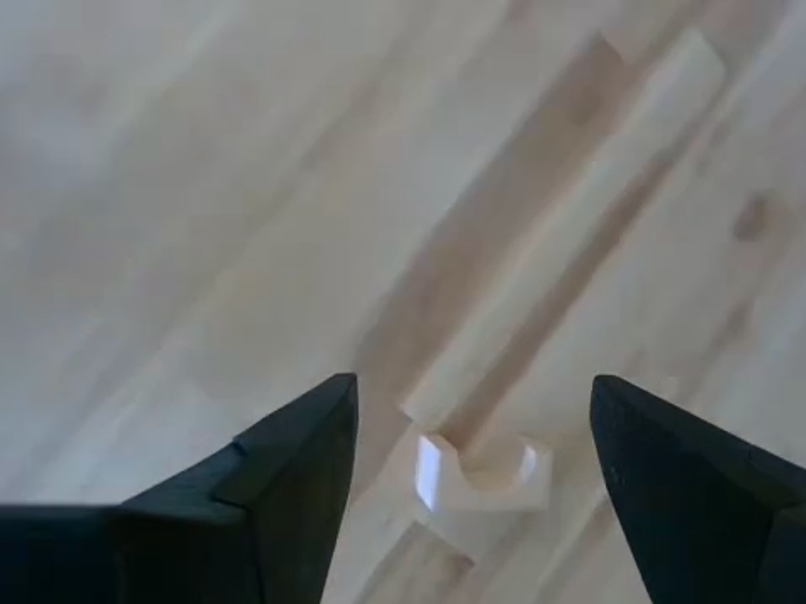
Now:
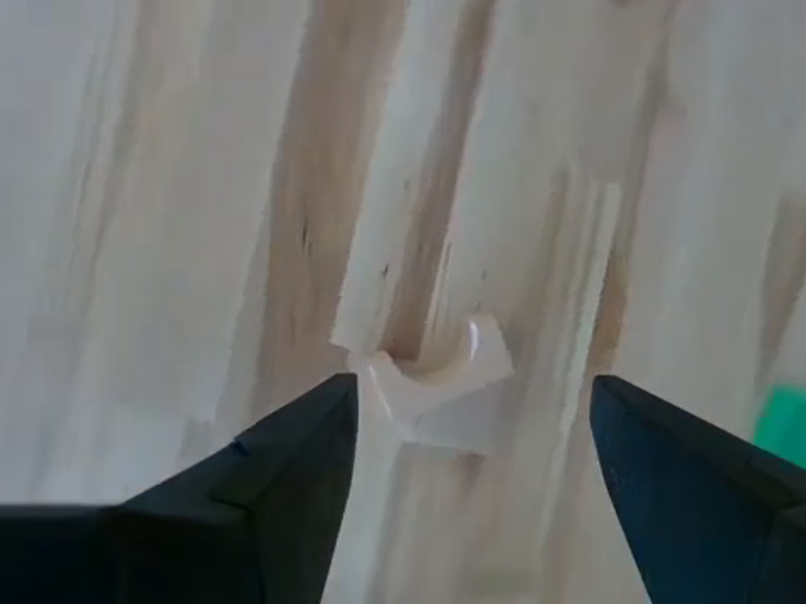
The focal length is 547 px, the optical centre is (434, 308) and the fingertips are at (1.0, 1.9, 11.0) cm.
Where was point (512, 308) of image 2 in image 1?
[557, 446]
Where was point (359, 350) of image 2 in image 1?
[421, 423]
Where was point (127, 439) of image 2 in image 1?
[184, 419]
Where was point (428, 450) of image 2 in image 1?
[437, 540]
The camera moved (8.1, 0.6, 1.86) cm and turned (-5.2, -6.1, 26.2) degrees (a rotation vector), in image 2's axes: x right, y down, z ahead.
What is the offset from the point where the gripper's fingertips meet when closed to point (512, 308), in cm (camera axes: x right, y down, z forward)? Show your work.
Match in image 1: (557, 446)
Lens distortion: small
With the camera's turn undone = (557, 446) rotated by (5.2, 6.1, -26.2) degrees = (655, 317)
Shift in x = 655 − 512 = 143 px
Pixels from centre = 655 − 434 = 221 px
Depth = (focal length × move right − pixels from centre × move ahead) / shift = (547 × 8.1 − 221 × 1.86) / 143 = (4430.7 − 411.06) / 143 = 4019.64 / 143 = 28.1 cm
Right of the camera = (x − centre x) × depth / focal length = (512 − 434) × 28.1 / 547 = 4.0 cm
Down from the camera = (y − centre y) × depth / focal length = (308 − 308) × 28.1 / 547 = 0.0 cm
From the fingertips = (right, down, depth) − fingertips = (4.0, 0.0, 28.1) − (1.0, 1.9, 11.0) = (3.0, -1.9, 17.1) cm
Between the fingers? no
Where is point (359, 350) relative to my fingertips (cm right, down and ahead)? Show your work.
Match in image 1: (421, 423)
Lens distortion: small
With the camera's turn undone = (421, 423) rotated by (5.2, 6.1, -26.2) degrees = (518, 355)
Shift in x = 518 − 359 = 159 px
Pixels from centre = 518 − 434 = 84 px
Depth = (focal length × move right − pixels from centre × move ahead) / shift = (547 × 8.1 − 84 × 1.86) / 159 = (4430.7 − 156.24) / 159 = 4274.46 / 159 = 26.9 cm
Right of the camera = (x − centre x) × depth / focal length = (359 − 434) × 26.9 / 547 = -3.7 cm
Down from the camera = (y − centre y) × depth / focal length = (350 − 308) × 26.9 / 547 = 2.1 cm
From the fingertips = (right, down, depth) − fingertips = (-3.7, 2.1, 26.9) − (1.0, 1.9, 11.0) = (-4.7, 0.2, 15.9) cm
Between the fingers? no
